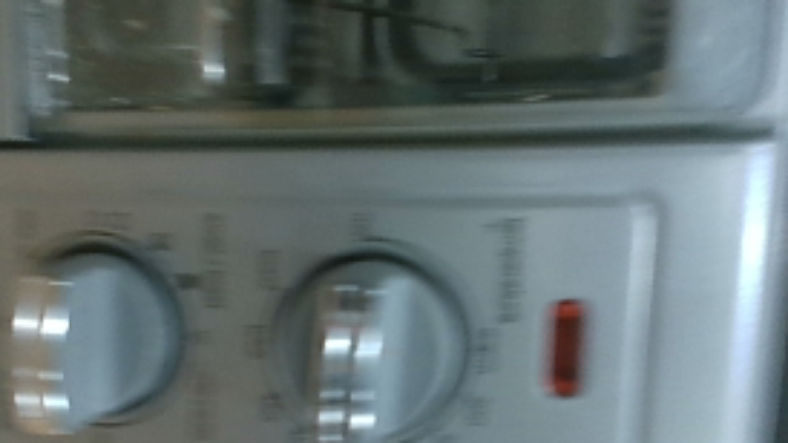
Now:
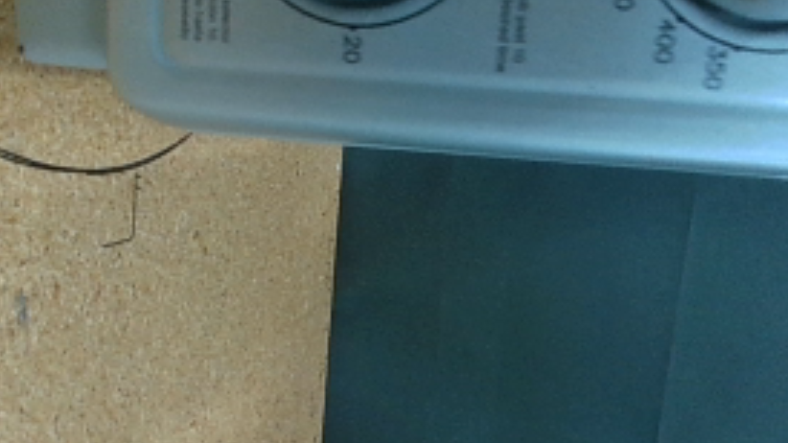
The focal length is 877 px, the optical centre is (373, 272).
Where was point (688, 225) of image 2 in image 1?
hidden
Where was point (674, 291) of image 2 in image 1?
hidden
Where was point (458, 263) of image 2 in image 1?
hidden
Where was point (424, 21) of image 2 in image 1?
[142, 424]
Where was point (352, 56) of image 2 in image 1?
out of view
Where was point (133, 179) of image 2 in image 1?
hidden
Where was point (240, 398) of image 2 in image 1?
out of view
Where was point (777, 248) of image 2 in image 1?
hidden
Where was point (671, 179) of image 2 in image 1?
hidden
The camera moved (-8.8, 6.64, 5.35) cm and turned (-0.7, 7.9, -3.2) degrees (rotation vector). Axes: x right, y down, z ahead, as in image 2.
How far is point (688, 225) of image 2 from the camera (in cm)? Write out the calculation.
Same point in image 1: hidden, so can't triangulate
Estimated depth ≈ 45.7 cm
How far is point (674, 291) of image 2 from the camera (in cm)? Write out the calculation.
Same point in image 1: hidden, so can't triangulate
Estimated depth ≈ 46.3 cm
